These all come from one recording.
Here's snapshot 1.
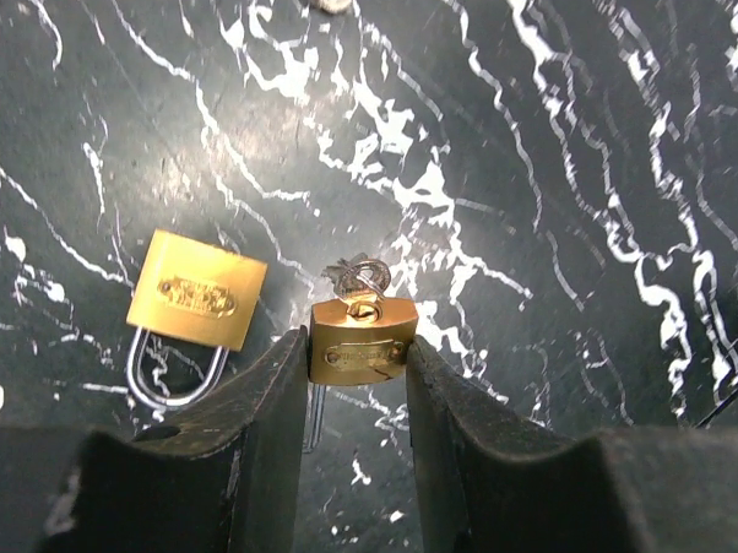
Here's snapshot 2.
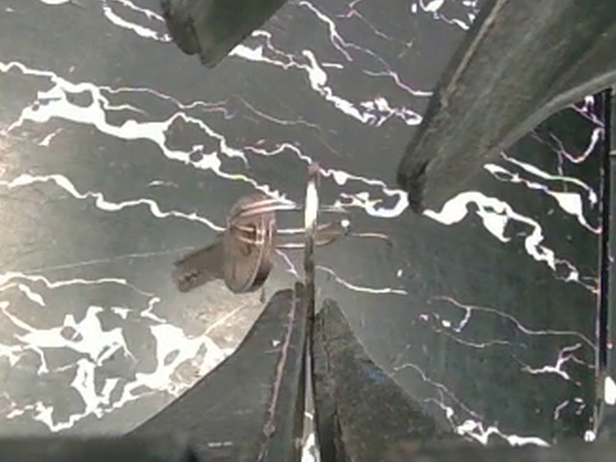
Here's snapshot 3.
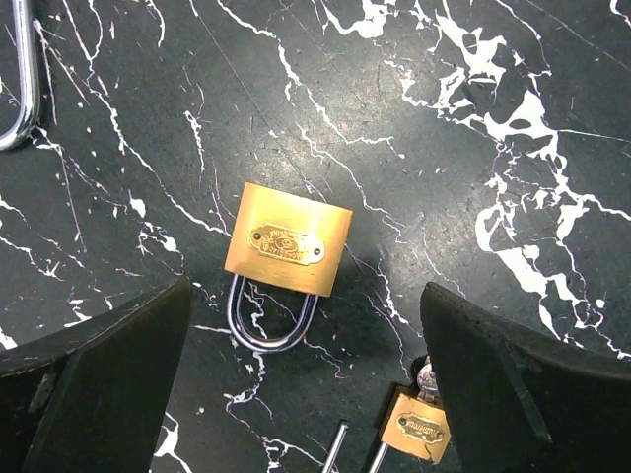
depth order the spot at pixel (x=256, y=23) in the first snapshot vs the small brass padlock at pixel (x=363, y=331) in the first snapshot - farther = the spot at pixel (x=256, y=23) in the first snapshot
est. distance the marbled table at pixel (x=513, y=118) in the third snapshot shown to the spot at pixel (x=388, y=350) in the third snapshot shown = 4.8in
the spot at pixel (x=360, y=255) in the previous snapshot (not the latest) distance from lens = 14.7in
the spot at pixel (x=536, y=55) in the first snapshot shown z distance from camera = 10.2in
